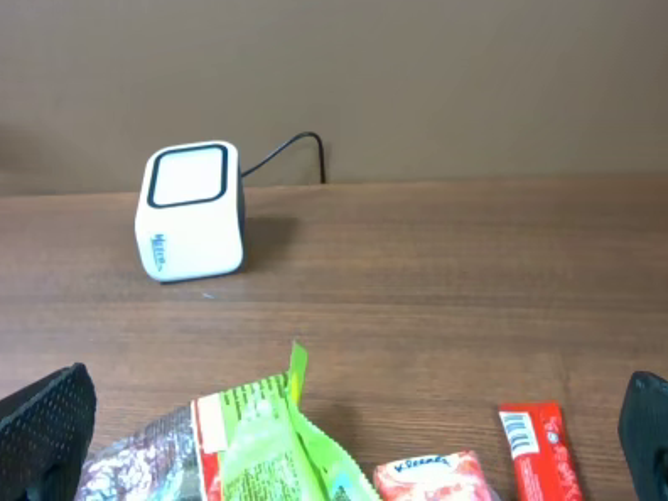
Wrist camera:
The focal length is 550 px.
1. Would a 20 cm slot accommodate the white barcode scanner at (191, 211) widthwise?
yep
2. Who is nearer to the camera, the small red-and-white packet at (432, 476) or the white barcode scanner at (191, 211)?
small red-and-white packet
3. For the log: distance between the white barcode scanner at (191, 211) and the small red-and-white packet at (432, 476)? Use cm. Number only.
30.3
